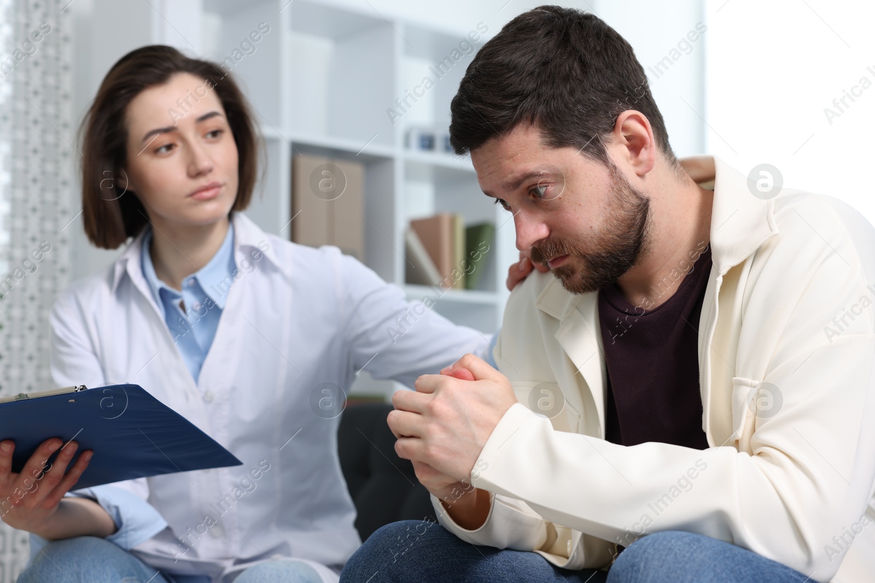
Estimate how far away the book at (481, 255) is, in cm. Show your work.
Edges: (479, 223), (478, 288)
True size ≈ 26.4 cm
Size in pixels = √((479 − 478)² + (288 − 223)²) = 65 px
Focal length ≈ 770 px
Distance = focal length × true size ÷ size in pixels = 770 × 26.4 ÷ 65 = 312.7 cm
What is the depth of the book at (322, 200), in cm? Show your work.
Edges: (294, 155), (362, 260)
True size ≈ 45.2 cm
Size in pixels = √((362 − 294)² + (260 − 155)²) = 125 px
Distance = focal length × true size ÷ size in pixels = 770 × 45.2 ÷ 125 = 278.4 cm
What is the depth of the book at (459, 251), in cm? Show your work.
Edges: (458, 215), (458, 289)
True size ≈ 29.3 cm
Size in pixels = 289 − 215 = 74 px
Distance = focal length × true size ÷ size in pixels = 770 × 29.3 ÷ 74 = 304.9 cm
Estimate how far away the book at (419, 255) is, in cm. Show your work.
Edges: (410, 228), (410, 283)
True size ≈ 21.6 cm
Size in pixels = 283 − 228 = 55 px
Distance = focal length × true size ÷ size in pixels = 770 × 21.6 ÷ 55 = 302.4 cm
